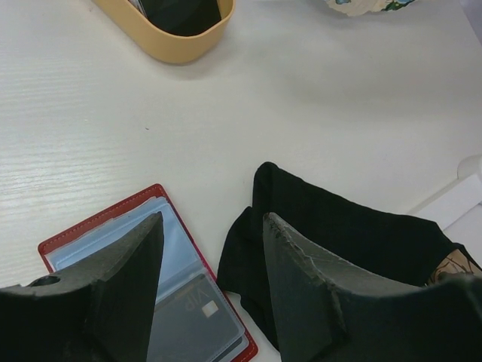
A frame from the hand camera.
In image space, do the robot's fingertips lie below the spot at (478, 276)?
No.

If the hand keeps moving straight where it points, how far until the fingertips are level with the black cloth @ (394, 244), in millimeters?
59 mm forward.

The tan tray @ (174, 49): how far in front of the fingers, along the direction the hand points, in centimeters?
19.5 cm.

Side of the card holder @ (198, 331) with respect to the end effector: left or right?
From what I can see, left.

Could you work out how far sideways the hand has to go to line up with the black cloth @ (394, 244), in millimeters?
162 mm to the right, approximately.

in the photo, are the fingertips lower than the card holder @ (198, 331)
No.

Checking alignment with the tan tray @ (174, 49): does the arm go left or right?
The tan tray @ (174, 49)? left.

